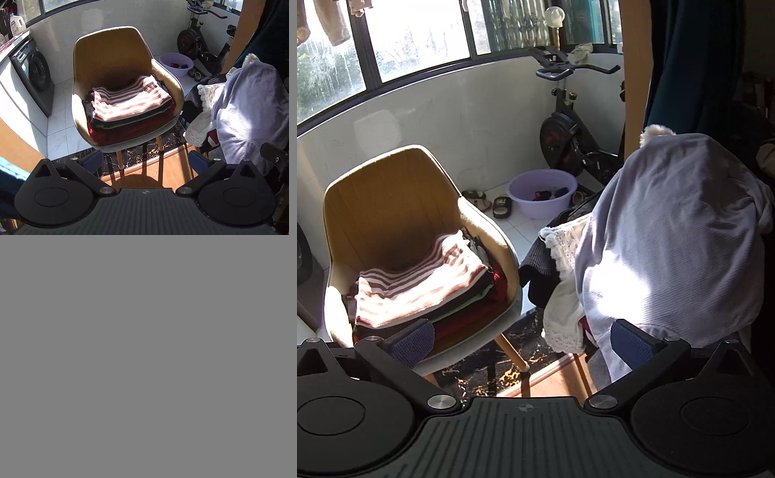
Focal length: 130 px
Prompt: Tell me how far into the scene the exercise bike at 197,45 sits, measured from the camera. Use cm. Use a full sentence.
Response: From the viewpoint of this photo, the exercise bike at 197,45 is 144.3 cm away.

Prompt: By how much does the camera's distance to the purple basin at 176,64 exceed its distance to the washing machine at 34,72 (cm)? Use a full sentence.
Response: How much farther the purple basin at 176,64 is than the washing machine at 34,72 from the camera: 76.5 cm.

Prompt: Less than 20 cm between the lens and the pale lavender garment at 249,108? Reply YES or NO.
Response: NO

Prompt: How far off is the yellow armchair at 112,54 from whoever took this picture (cm)? Use a full sentence.
Response: Seen from the camera, the yellow armchair at 112,54 lies at a depth of 71.1 cm.

